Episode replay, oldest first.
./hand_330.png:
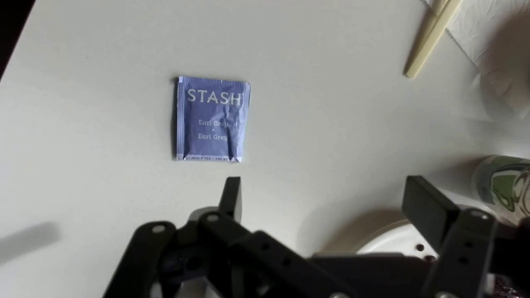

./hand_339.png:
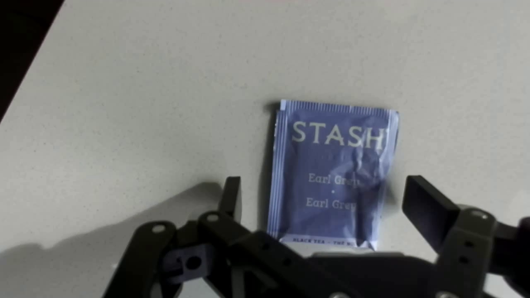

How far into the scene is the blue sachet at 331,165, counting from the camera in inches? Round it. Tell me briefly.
Measured from the camera, the blue sachet at 331,165 is 6 in away.
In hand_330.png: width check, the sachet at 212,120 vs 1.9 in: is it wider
yes
